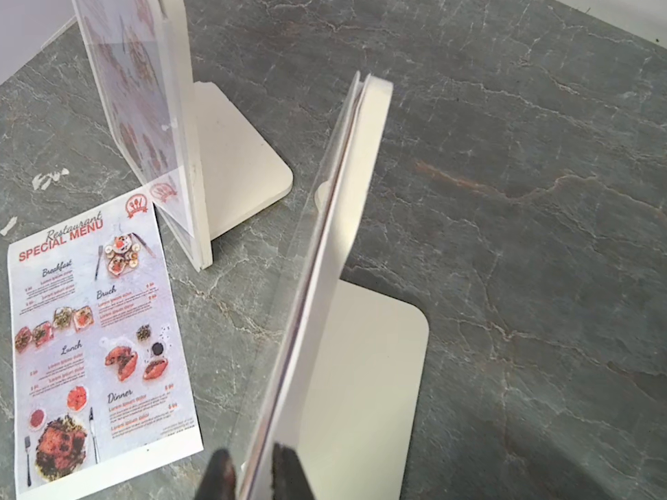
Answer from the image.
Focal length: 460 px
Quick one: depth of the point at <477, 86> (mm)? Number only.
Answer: 400
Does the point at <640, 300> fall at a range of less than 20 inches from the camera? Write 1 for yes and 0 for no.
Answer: 1
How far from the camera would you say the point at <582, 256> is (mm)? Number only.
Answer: 346
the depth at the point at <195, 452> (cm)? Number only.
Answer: 30.7
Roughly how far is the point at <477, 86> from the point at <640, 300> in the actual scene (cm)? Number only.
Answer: 18.3
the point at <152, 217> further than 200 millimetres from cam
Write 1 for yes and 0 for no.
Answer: 1
